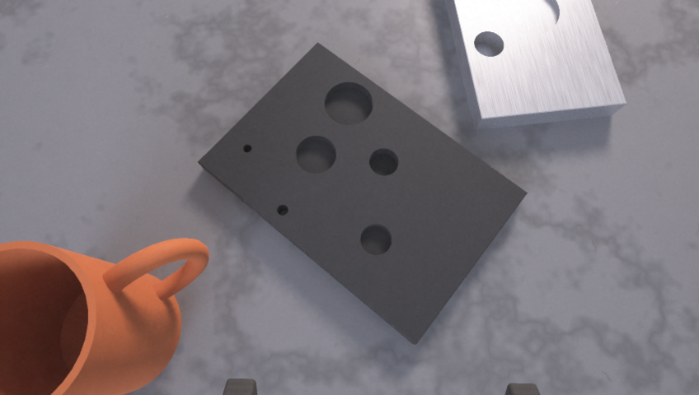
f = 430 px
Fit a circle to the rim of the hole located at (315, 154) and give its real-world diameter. approx. 25 millimeters
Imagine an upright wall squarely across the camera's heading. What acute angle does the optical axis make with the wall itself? approx. 17 degrees
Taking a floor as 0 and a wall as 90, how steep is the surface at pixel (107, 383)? approx. 90 degrees
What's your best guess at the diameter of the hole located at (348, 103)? approx. 31 millimeters
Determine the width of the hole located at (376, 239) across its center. approx. 18 millimeters
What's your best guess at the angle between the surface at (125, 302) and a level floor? approx. 90 degrees
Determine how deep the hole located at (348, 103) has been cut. approx. 7 millimeters
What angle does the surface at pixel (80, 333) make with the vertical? approx. 90 degrees
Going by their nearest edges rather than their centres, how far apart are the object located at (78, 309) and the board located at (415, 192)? approx. 40 millimeters
